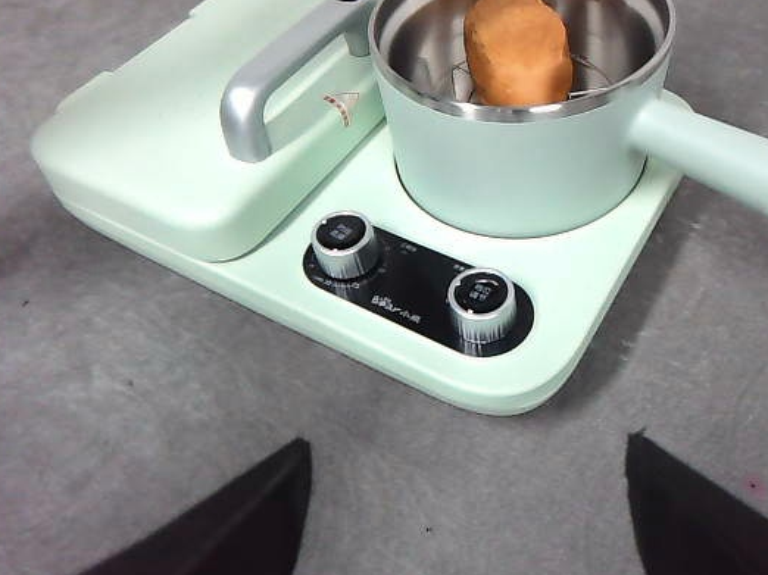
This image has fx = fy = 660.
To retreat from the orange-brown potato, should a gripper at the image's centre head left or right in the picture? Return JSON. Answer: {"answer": "left"}
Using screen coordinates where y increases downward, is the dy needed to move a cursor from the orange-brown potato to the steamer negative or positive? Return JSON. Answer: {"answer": "positive"}
